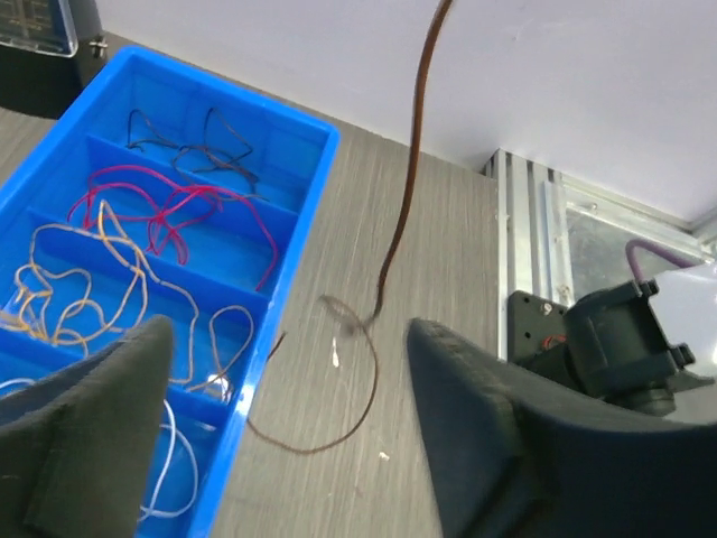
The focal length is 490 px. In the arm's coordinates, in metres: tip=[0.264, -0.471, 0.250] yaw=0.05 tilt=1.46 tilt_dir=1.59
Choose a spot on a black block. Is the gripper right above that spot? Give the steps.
Black block: at (34, 56)
Spot straight below the gripper: (237, 446)
Error right in the image: about -0.195 m
Error up in the image: about 0.310 m
Image right, in the arm's axes = (cos(yaw), sin(yaw)) = (cos(0.05), sin(0.05)) = (0.999, 0.050)
Image up, in the arm's axes = (-sin(yaw), cos(yaw)) = (-0.050, 0.999)
Move = error right * image right + error up * image up = -0.195 * (0.999, 0.050) + 0.310 * (-0.050, 0.999) = (-0.210, 0.300) m
New position = tip + move = (0.264, -0.471) + (-0.210, 0.300) = (0.054, -0.171) m
Distance to move = sqrt((-0.210)^2 + 0.300^2) = 0.366 m
Lined up (within 0.02 m)? 0.366 >= 0.02, so no
